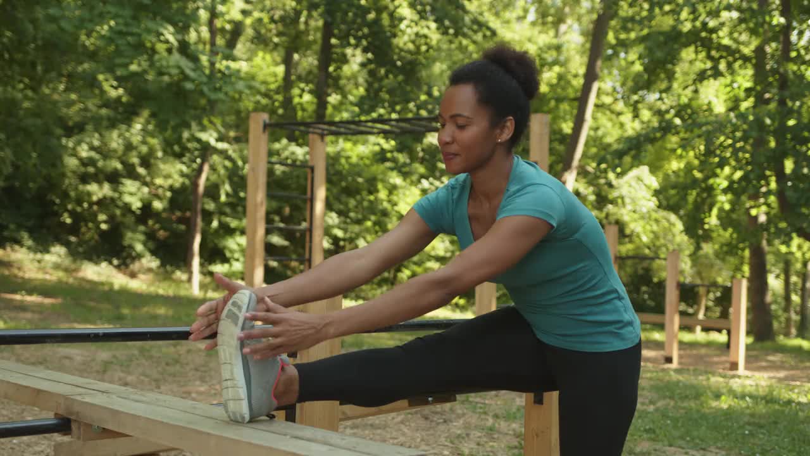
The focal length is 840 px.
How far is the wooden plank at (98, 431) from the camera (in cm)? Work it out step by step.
Edges: (71, 421), (127, 436)
Physical size ≈ 15.5 cm
Apparent size = √((127 − 71)² + (436 − 421)²) = 58 px
Distance = focal length × physical size ÷ apparent size = 840 × 15.5 ÷ 58 = 224.5 cm
